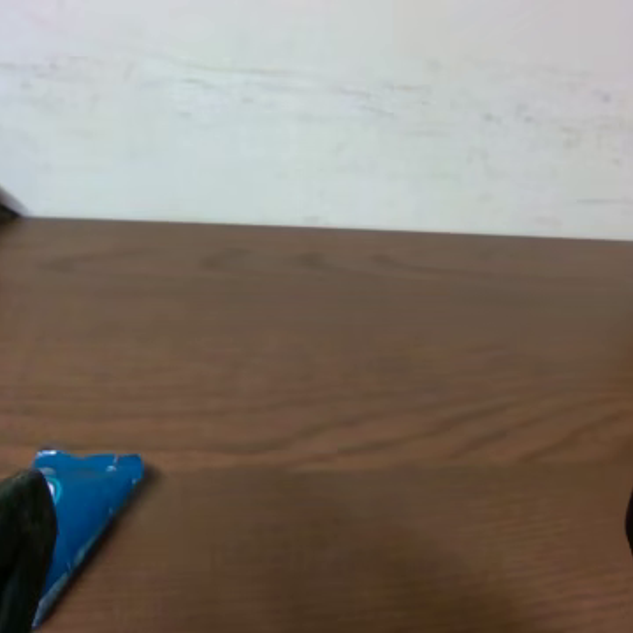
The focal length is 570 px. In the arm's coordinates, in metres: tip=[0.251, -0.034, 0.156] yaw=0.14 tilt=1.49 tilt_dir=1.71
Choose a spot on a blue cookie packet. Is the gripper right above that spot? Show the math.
Blue cookie packet: at (94, 480)
Going straight down, the gripper lands: below the picture
Offset right in the picture ≈ -0.102 m
Offset up in the picture ≈ 0.126 m
Picture right, in the arm's axes = (cos(yaw), sin(yaw)) = (cos(0.14), sin(0.14)) = (0.990, 0.140)
Picture up, in the arm's axes = (-sin(yaw), cos(yaw)) = (-0.140, 0.990)
Move = offset right × picture right + offset up × picture up = -0.102 × (0.990, 0.140) + 0.126 × (-0.140, 0.990) = (-0.119, 0.110) m
New position = tip + move = (0.251, -0.034) + (-0.119, 0.110) = (0.132, 0.076) m
Distance to move = √((-0.119)² + 0.110²) = 0.162 m
Lined up (within 0.02 m)? 0.162 ≥ 0.02, so no
